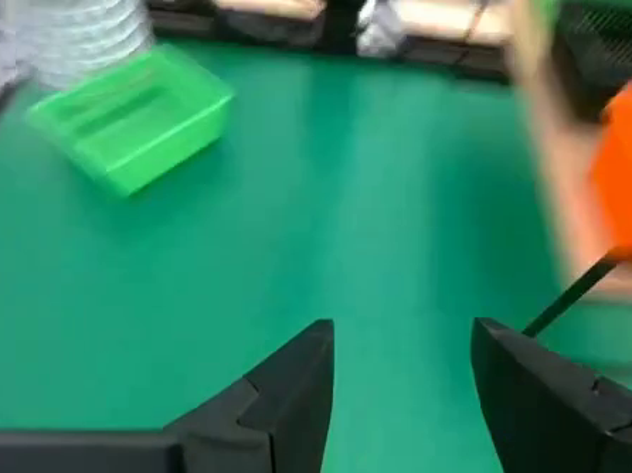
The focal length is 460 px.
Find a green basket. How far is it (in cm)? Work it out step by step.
Pixel: (139, 118)
Endpoints: (108, 71), (170, 167)
Span in pixels = sqrt((170 - 108)**2 + (167 - 71)**2) = 114 px
True span ~ 11.7 cm
Distance from the camera = focal length * true span / span in pixels = 460 * 11.7 / 114 = 47.2 cm
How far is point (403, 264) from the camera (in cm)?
45.0
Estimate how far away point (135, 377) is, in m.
0.357
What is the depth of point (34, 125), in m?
0.481
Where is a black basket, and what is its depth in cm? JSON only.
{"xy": [618, 43], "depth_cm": 39.7}
